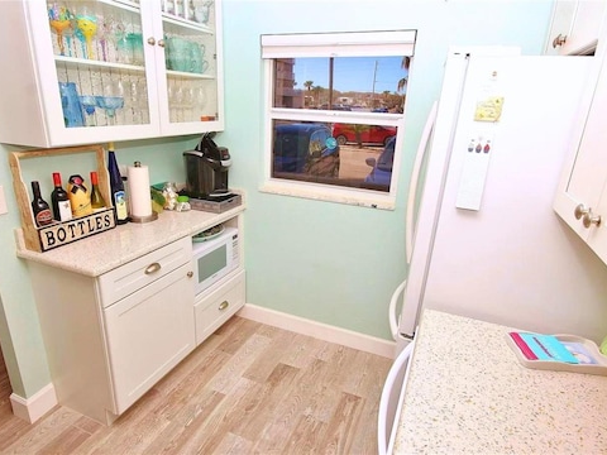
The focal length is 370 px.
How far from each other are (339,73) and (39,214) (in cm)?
167

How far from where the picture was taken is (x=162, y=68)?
1860mm

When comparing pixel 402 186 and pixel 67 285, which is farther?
pixel 402 186

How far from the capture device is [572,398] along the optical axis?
3.14 ft

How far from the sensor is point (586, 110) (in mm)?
1043

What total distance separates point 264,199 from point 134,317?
3.56ft

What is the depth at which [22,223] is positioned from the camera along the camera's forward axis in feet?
5.19

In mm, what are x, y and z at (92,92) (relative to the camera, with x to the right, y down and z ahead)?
(-970, -620, 1681)

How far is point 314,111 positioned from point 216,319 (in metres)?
1.43

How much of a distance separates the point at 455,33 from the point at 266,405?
2.08m

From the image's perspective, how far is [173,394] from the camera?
1987 millimetres

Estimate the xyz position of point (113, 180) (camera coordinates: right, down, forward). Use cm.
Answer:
(-98, -24, 188)

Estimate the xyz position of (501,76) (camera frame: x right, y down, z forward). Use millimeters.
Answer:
(609, -466, 1157)

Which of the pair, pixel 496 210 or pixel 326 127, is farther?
pixel 326 127

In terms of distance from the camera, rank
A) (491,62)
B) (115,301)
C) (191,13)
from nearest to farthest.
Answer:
(491,62)
(115,301)
(191,13)

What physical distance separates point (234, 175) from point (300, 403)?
4.75 feet

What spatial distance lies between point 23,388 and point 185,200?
1234 millimetres

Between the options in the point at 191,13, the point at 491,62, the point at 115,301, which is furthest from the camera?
the point at 191,13

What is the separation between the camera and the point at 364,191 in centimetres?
225

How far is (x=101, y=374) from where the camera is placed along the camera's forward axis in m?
1.66

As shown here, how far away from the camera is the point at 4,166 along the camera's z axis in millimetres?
1498

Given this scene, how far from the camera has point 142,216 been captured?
1.96m
